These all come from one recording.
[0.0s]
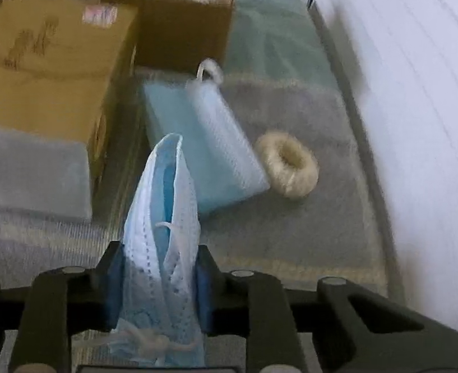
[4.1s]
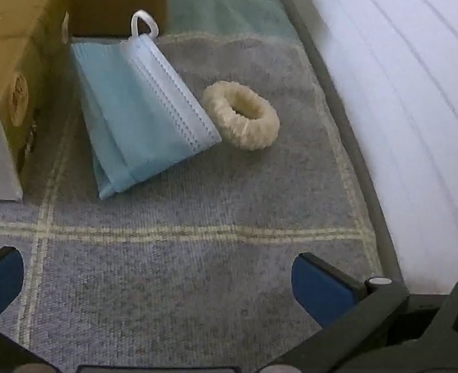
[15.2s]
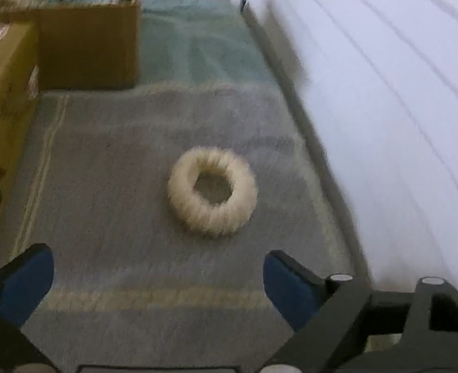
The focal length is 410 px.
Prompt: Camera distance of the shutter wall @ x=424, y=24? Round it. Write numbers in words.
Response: six inches

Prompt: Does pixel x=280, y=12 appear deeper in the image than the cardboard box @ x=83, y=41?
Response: yes

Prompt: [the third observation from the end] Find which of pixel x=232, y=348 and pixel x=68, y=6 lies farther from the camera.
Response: pixel x=68, y=6

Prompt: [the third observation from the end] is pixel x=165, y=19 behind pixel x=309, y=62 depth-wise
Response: no

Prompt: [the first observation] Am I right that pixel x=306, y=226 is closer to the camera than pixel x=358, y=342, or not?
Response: no

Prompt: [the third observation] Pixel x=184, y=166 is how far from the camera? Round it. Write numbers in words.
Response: eight inches

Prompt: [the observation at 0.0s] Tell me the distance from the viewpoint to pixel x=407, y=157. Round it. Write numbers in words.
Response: ten inches

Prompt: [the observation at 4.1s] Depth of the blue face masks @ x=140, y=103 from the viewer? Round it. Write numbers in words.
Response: seven inches

